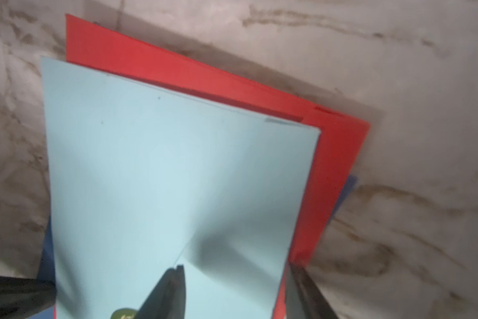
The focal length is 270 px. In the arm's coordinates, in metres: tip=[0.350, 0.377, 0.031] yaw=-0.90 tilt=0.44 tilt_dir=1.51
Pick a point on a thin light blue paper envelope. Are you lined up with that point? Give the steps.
Thin light blue paper envelope: pixel (178, 176)
Going straight down, the gripper lands at: (241, 273)
Gap right in the image ≈ -0.024 m
Gap up in the image ≈ 0.032 m
Image right, in the arm's axes = (cos(yaw), sin(yaw)) = (cos(-0.90), sin(-0.90)) = (0.622, -0.783)
Image up, in the arm's axes = (-sin(yaw), cos(yaw)) = (0.783, 0.622)
Move = gap right * image right + gap up * image up = -0.024 * (0.622, -0.783) + 0.032 * (0.783, 0.622) = (0.010, 0.039) m
Goal = tip + move = (0.350, 0.377) + (0.010, 0.039) = (0.360, 0.416) m
Length of the move = sqrt(0.010^2 + 0.039^2) = 0.040 m
Lined up (within 0.02 m)? 0.040 >= 0.02, so no
